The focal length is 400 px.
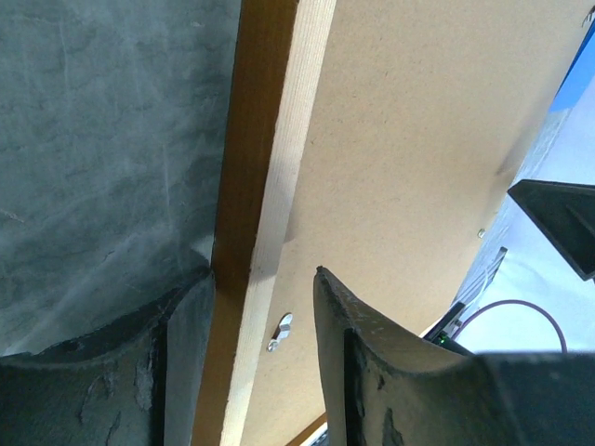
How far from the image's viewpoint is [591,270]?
0.282m

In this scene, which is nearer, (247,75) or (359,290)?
(247,75)

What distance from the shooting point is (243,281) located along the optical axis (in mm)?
142

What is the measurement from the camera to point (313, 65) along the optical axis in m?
0.116

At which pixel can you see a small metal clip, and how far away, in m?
(281,331), 0.193 m

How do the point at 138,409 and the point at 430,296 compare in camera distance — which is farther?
the point at 430,296

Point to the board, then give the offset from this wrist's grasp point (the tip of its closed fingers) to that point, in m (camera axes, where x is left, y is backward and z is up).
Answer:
[404, 138], offset (-0.065, -0.047, 0.059)

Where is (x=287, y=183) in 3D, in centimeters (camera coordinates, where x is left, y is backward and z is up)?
(0.3, -13.2, 1.3)

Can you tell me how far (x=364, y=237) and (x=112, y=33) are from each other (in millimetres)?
157

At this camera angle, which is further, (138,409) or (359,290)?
(359,290)

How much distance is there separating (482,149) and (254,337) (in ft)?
0.731

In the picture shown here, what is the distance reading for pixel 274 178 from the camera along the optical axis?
12.6 cm

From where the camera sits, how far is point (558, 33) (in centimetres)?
31.7

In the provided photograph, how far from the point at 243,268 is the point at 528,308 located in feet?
2.554

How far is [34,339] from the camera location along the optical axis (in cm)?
10.8

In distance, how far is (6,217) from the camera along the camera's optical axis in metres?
0.088

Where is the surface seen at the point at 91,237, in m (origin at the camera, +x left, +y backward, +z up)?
(0.056, -0.107, -0.004)

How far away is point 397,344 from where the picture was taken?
79 mm
